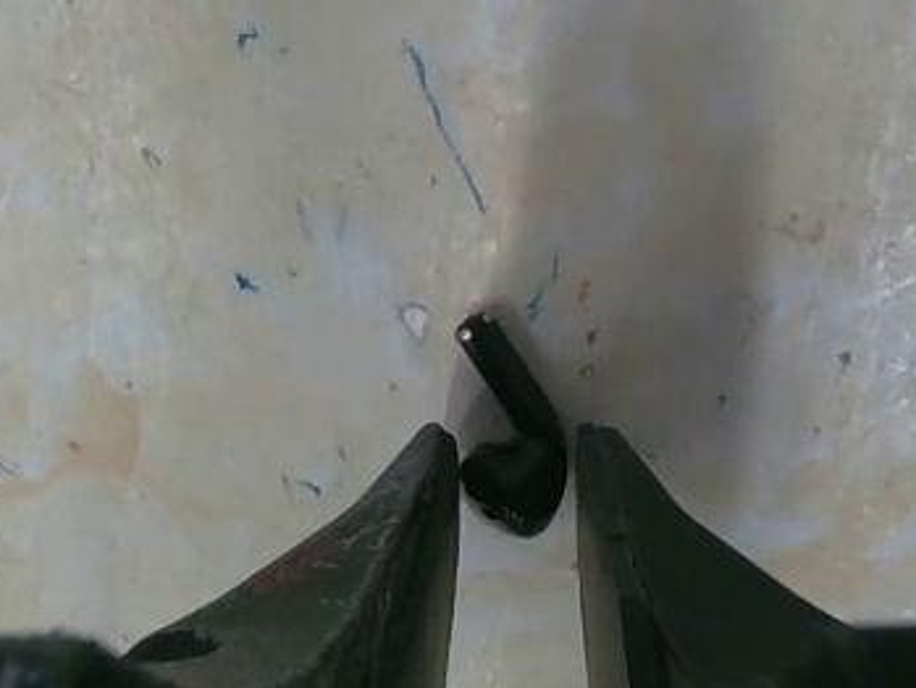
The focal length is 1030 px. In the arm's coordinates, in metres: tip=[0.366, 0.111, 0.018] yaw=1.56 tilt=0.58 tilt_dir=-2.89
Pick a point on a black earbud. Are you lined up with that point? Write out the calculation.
Black earbud: pixel (515, 476)
Where the gripper would land: (523, 438)
Error right in the picture ≈ -0.001 m
Error up in the picture ≈ -0.006 m
Picture right, in the arm's axes = (cos(yaw), sin(yaw)) = (cos(1.56), sin(1.56)) = (0.011, 1.000)
Picture up, in the arm's axes = (-sin(yaw), cos(yaw)) = (-1.000, 0.011)
Move = error right × picture right + error up × picture up = -0.001 × (0.011, 1.000) + (-0.006) × (-1.000, 0.011) = (0.006, -0.001) m
New position = tip + move = (0.366, 0.111) + (0.006, -0.001) = (0.372, 0.110) m
Length of the move = √(0.006² + (-0.001)²) = 0.006 m
Lined up (within 0.02 m)? 0.006 < 0.02, so yes
